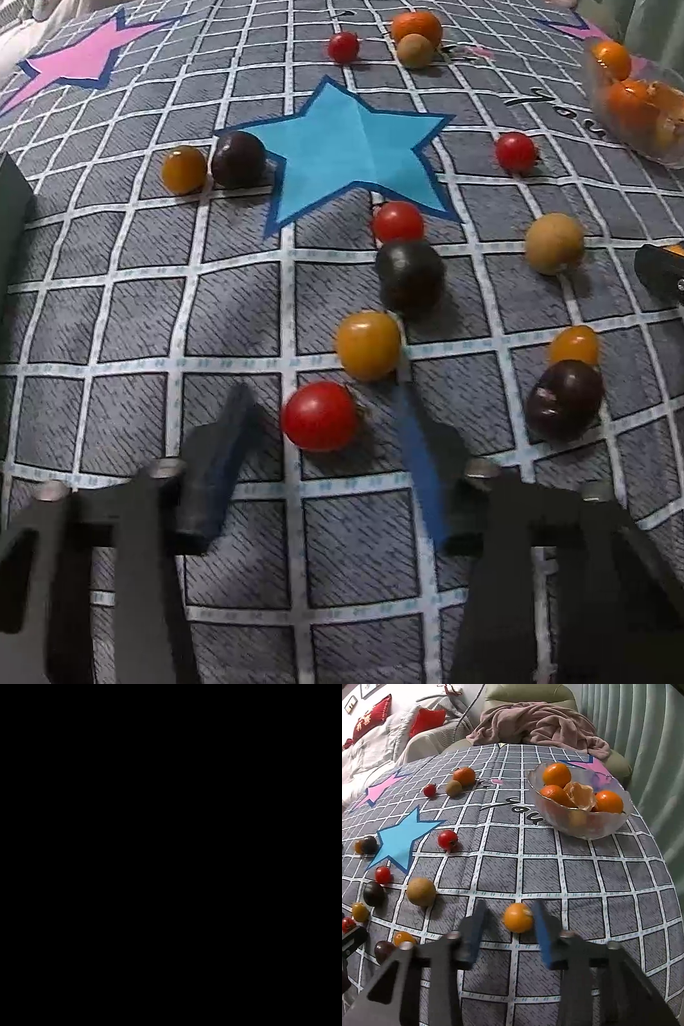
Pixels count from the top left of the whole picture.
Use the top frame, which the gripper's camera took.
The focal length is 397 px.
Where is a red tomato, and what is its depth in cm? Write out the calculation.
Position in the image: (320, 416)
Endpoints: (297, 389), (347, 447)
Apparent size = √((347 - 297)² + (447 - 389)²) = 77 px
Actual size ≈ 2.2 cm
Distance from the camera = focal length × actual size / apparent size = 397 × 2.2 / 77 = 11.3 cm
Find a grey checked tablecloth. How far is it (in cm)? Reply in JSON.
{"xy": [224, 315], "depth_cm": 14.3}
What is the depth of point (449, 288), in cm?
14.9
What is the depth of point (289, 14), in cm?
30.4
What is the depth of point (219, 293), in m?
0.147
